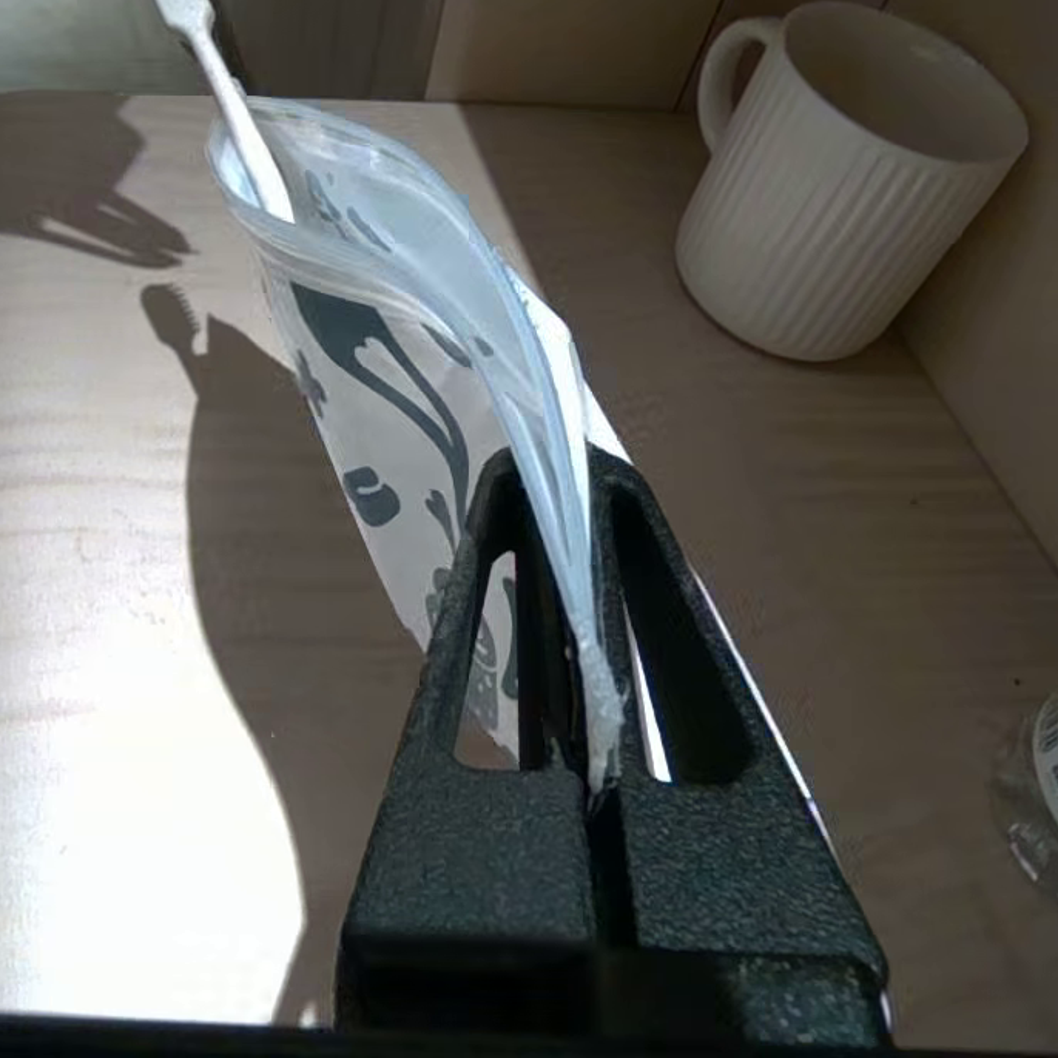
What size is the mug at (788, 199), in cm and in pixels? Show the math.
Actual span ≈ 12.5 cm
Endpoints: (704, 309), (921, 28)
Apparent span = √((921 − 704)² + (309 − 28)²) = 355 px
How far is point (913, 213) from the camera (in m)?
0.32
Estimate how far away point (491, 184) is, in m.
0.41
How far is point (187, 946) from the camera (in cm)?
22.1
